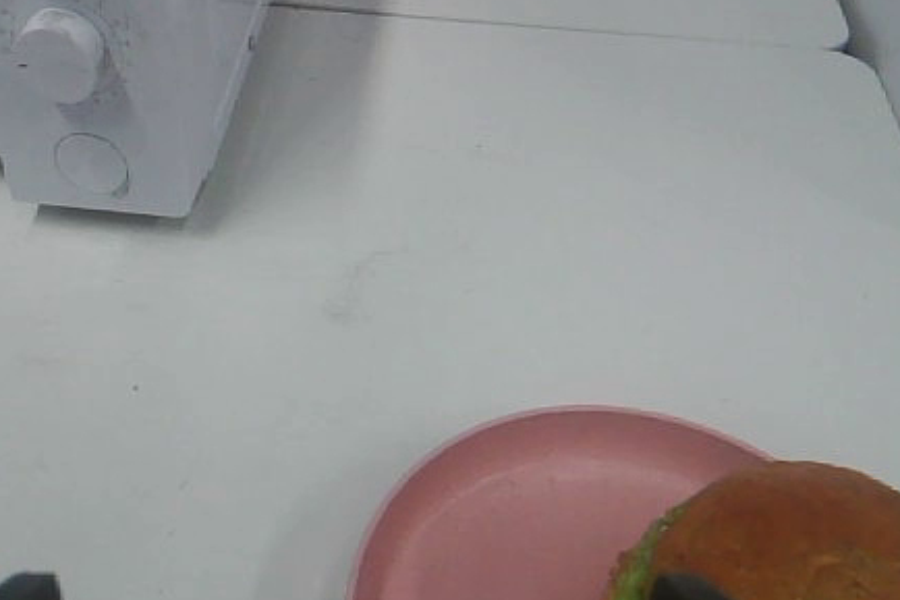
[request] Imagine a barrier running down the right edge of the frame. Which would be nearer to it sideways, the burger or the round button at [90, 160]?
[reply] the burger
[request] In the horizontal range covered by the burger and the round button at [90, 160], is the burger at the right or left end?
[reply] right
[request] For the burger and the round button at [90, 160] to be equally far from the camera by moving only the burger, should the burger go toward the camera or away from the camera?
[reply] away from the camera
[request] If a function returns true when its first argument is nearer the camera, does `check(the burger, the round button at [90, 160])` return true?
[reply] yes
